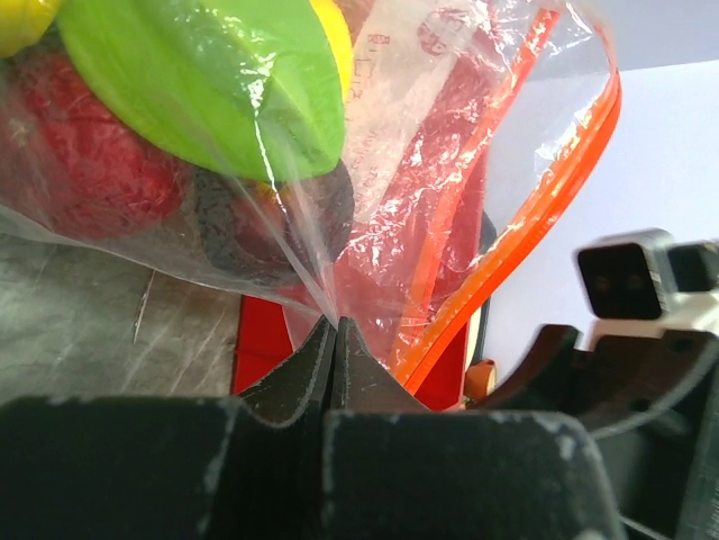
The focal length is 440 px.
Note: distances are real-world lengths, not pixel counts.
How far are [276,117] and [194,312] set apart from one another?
0.17 metres

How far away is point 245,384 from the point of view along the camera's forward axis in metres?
0.28

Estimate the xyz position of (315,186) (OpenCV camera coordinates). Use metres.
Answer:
(-0.013, -0.027, 0.135)

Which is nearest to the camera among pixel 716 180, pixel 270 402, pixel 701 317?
pixel 270 402

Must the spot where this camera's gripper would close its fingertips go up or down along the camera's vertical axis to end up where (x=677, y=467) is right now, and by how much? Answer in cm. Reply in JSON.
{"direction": "down", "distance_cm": 5.2}

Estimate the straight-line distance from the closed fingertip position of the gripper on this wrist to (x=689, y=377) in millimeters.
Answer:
129

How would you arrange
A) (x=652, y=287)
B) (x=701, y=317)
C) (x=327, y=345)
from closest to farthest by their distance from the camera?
(x=327, y=345) < (x=701, y=317) < (x=652, y=287)

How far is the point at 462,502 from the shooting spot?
2.9 centimetres

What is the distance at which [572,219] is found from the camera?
2.486ft

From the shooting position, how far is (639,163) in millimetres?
726

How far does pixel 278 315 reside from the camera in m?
0.27

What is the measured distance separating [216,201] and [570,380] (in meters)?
0.18

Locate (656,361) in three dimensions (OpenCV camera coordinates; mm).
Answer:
(119, 35, 174)

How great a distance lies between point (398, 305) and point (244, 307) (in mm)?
164

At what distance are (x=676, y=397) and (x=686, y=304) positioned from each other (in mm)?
70

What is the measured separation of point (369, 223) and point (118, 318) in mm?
148

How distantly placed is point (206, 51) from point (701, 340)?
19.9cm

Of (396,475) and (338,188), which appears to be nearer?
(396,475)

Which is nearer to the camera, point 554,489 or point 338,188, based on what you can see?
point 554,489

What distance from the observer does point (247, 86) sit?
4.59 inches

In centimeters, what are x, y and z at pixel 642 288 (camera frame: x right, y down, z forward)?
(14.0, 0.8, 21.5)

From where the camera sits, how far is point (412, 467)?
30 mm

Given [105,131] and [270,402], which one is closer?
[270,402]

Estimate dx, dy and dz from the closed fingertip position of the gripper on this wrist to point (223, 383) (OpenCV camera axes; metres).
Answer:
(-0.080, 0.053, 0.131)

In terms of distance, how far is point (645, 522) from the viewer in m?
0.15

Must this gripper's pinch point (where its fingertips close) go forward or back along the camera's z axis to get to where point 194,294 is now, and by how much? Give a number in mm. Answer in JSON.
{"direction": "forward", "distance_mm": 107}

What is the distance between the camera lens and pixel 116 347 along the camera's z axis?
21.8cm
